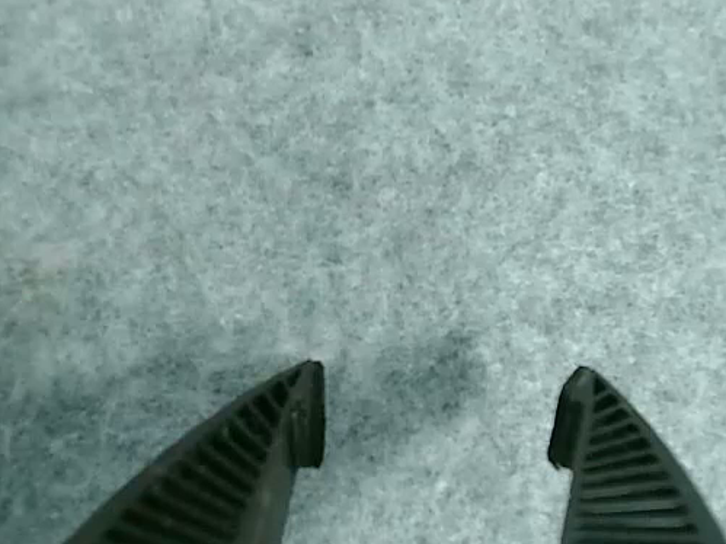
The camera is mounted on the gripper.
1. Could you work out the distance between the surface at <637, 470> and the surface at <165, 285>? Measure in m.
Around 0.095 meters.
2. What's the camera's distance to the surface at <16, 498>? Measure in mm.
It's 125 millimeters away.
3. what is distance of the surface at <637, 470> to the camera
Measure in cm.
Around 9.4 centimeters.
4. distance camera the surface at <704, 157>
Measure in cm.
Depth: 16.9 centimeters.
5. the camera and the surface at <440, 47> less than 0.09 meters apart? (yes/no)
no
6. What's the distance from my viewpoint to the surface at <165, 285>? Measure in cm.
It's roughly 13.8 centimeters from the lens.
